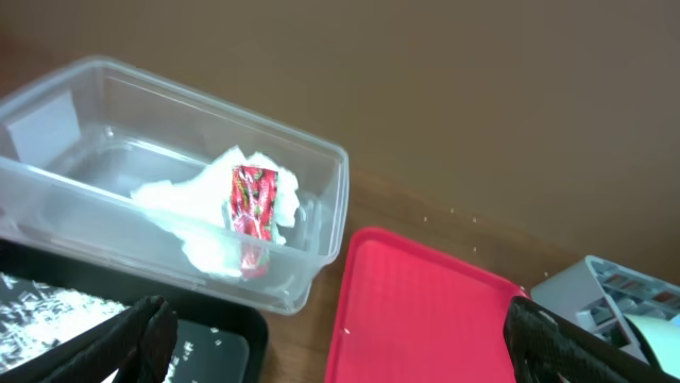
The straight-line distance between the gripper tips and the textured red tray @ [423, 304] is 0.380 m.
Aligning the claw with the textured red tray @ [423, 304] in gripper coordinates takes 0.107 m right and 0.252 m down.
